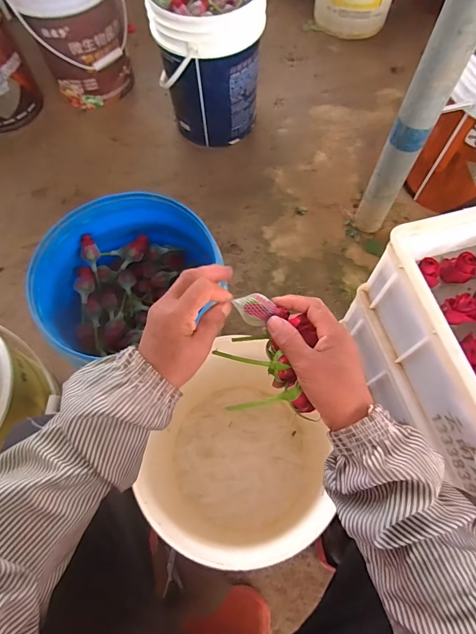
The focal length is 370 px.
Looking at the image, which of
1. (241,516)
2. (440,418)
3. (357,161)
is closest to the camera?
(440,418)

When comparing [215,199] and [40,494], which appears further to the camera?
[215,199]

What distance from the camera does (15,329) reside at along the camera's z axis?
3.251 feet

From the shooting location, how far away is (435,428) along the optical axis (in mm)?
520

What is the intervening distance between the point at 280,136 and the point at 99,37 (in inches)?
23.75

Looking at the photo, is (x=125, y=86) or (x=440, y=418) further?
(x=125, y=86)

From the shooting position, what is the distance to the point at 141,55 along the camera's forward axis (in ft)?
4.471

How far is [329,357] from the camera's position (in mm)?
330

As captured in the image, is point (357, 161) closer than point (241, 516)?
No

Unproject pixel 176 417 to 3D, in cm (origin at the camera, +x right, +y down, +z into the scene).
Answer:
(-12.4, 20.2, 73.9)

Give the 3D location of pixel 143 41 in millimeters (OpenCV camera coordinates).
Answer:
(-356, -1030, 1409)

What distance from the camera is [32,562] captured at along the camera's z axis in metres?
0.300

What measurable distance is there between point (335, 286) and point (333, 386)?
0.704 m

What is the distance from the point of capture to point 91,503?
13.32 inches

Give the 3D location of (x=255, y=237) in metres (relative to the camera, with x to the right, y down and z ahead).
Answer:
(0.049, -0.224, 1.065)

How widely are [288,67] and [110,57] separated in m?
0.602

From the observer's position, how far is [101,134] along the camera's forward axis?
3.987 ft

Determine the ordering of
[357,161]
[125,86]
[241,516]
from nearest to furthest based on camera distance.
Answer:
[241,516]
[357,161]
[125,86]

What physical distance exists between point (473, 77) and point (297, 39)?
87.9 cm

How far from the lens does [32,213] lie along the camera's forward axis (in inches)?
43.52

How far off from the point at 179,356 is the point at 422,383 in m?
0.370

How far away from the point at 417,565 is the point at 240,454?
463 mm

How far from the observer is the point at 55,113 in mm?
1285
